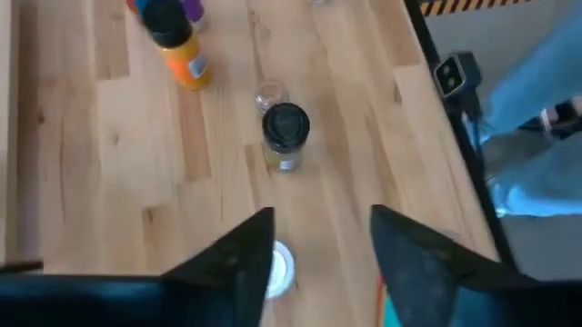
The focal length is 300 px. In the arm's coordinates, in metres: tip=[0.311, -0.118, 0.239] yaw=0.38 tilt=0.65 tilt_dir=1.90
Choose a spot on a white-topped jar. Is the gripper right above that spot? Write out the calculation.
White-topped jar: at (283, 263)
Spot straight below the gripper: (295, 243)
Error right in the image ~ -0.013 m
Error up in the image ~ -0.023 m
Image right, in the arm's axes = (cos(yaw), sin(yaw)) = (cos(0.38), sin(0.38)) = (0.929, 0.371)
Image up, in the arm's axes = (-sin(yaw), cos(yaw)) = (-0.371, 0.929)
Move = error right * image right + error up * image up = -0.013 * (0.929, 0.371) + (-0.023) * (-0.371, 0.929) = (-0.004, -0.026) m
Goal = tip + move = (0.311, -0.118) + (-0.004, -0.026) = (0.307, -0.144) m
Length of the move = sqrt((-0.004)**2 + (-0.026)**2) = 0.026 m
Lined up (within 0.02 m)? 0.026 >= 0.02, so no
